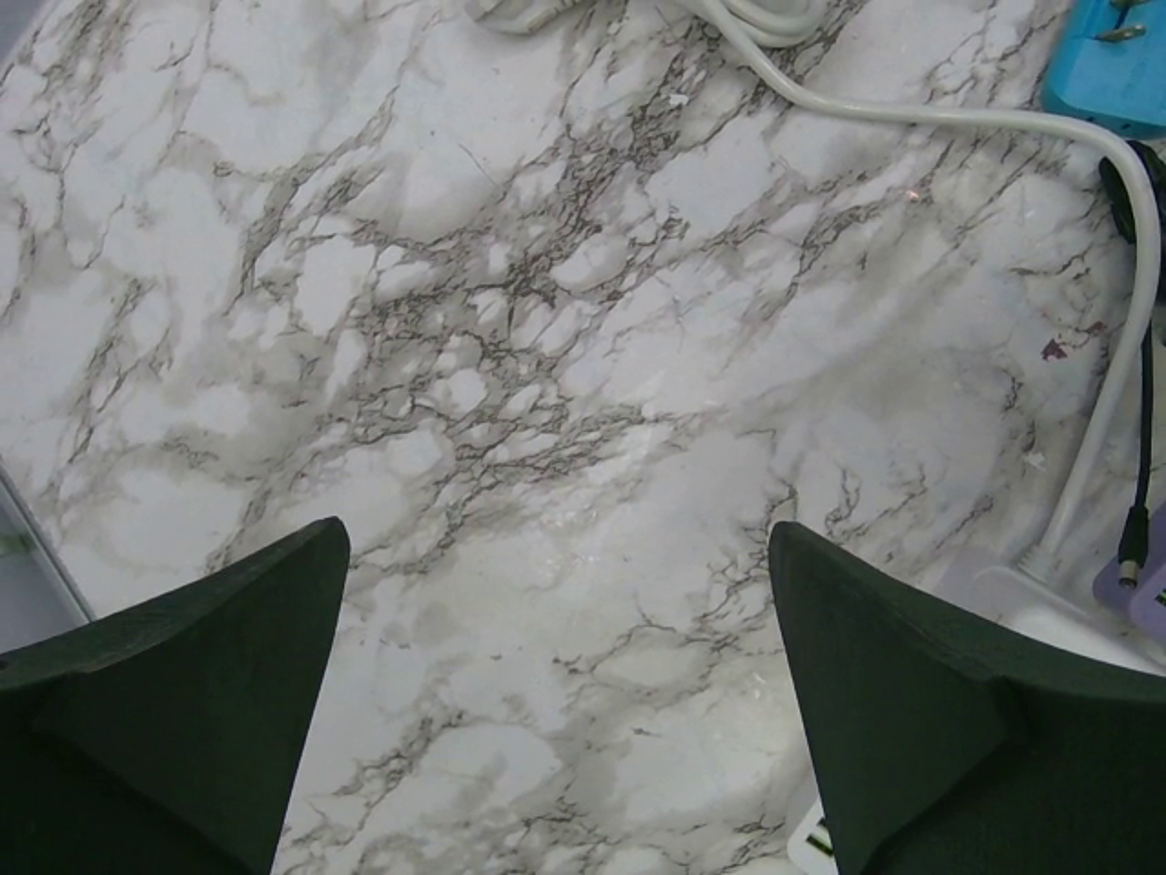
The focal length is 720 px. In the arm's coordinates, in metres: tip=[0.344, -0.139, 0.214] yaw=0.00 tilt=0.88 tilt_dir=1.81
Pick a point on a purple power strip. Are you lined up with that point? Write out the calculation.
Purple power strip: at (1139, 602)
Where the gripper would land if lowered vertically: (688, 475)
Offset right in the image ≈ 0.176 m
Offset up in the image ≈ -0.043 m
Image right, in the arm's axes = (cos(yaw), sin(yaw)) = (cos(0.00), sin(0.00)) = (1.000, 0.000)
Image up, in the arm's axes = (-sin(yaw), cos(yaw)) = (0.000, 1.000)
Move = offset right * image right + offset up * image up = 0.176 * (1.000, 0.000) + (-0.043) * (0.000, 1.000) = (0.176, -0.043) m
Goal = tip + move = (0.344, -0.139) + (0.176, -0.043) = (0.520, -0.182) m
Length of the move = sqrt(0.176^2 + (-0.043)^2) = 0.181 m
Lined up (within 0.02 m)? 0.181 >= 0.02, so no
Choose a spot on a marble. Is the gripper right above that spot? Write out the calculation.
Marble: at (552, 308)
Where the gripper would land if lowered vertically: (688, 475)
Offset right in the image ≈ -0.067 m
Offset up in the image ≈ 0.081 m
Image right, in the arm's axes = (cos(yaw), sin(yaw)) = (cos(0.00), sin(0.00)) = (1.000, 0.000)
Image up, in the arm's axes = (-sin(yaw), cos(yaw)) = (0.000, 1.000)
Move = offset right * image right + offset up * image up = -0.067 * (1.000, 0.000) + 0.081 * (0.000, 1.000) = (-0.067, 0.081) m
Goal = tip + move = (0.344, -0.139) + (-0.067, 0.081) = (0.277, -0.058) m
Length of the move = sqrt((-0.067)^2 + 0.081^2) = 0.105 m
Lined up (within 0.02 m)? 0.105 >= 0.02, so no
